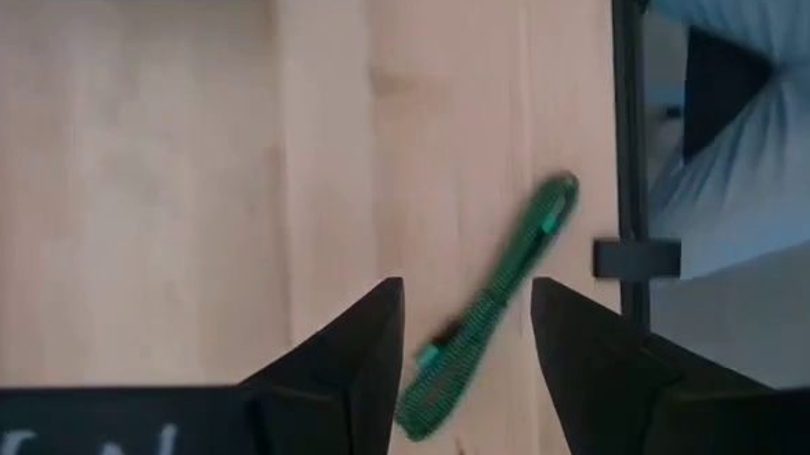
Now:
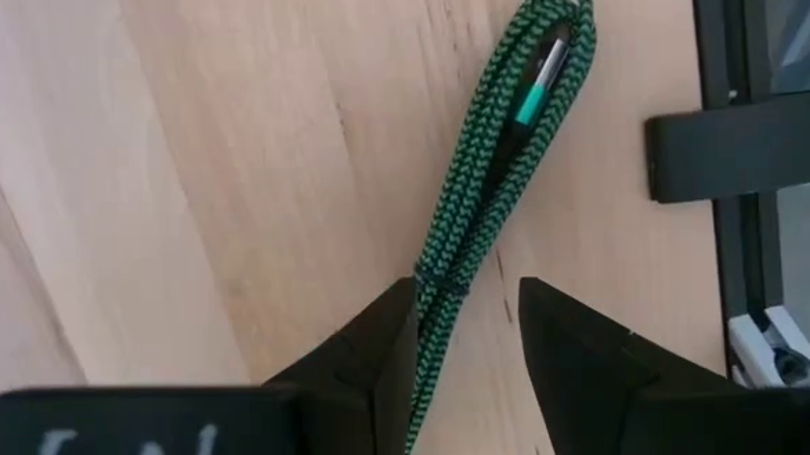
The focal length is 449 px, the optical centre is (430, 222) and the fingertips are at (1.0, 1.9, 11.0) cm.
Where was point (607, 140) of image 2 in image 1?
[577, 245]
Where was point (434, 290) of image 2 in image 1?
[493, 302]
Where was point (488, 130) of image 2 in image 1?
[531, 232]
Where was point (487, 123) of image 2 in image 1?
[531, 229]
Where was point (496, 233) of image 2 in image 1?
[524, 281]
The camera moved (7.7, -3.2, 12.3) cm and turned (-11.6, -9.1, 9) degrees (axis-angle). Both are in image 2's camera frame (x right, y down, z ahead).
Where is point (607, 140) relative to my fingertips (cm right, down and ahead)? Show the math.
In image 1: (577, 245)
Lens distortion: too large to triangulate
Estimated depth: about 13.4 cm
Right of the camera = (x - centre x) * depth / focal length = (607 - 430) * 13.4 / 449 = 5.3 cm
Down from the camera = (y - centre y) * depth / focal length = (140 - 222) * 13.4 / 449 = -2.4 cm
Offset = (right, down, depth) - fingertips = (5.3, -2.4, 13.4) - (1.0, 1.9, 11.0) = (4.3, -4.3, 2.4) cm
Between the fingers? no
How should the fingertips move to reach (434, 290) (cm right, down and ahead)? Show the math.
In image 1: (493, 302)
Lens distortion: small
Without the rotation = (493, 302) rotated by (11.6, 9.1, -9) degrees = (572, 195)
Parallax in x = 572 - 434 = 138 px
Pixels from centre = 572 - 430 = 142 px
Depth = (focal length * move right - pixels from centre * move ahead) / parallax = (449 * 7.7 - 142 * 12.3) / 138 = (3457.3 - 1746.6) / 138 = 1710.7 / 138 = 12.4 cm
Right of the camera = (x - centre x) * depth / focal length = (434 - 430) * 12.4 / 449 = 0.1 cm
Down from the camera = (y - centre y) * depth / focal length = (290 - 222) * 12.4 / 449 = 1.9 cm
Offset = (right, down, depth) - fingertips = (0.1, 1.9, 12.4) - (1.0, 1.9, 11.0) = (-0.9, 0.0, 1.4) cm
Between the fingers? maybe
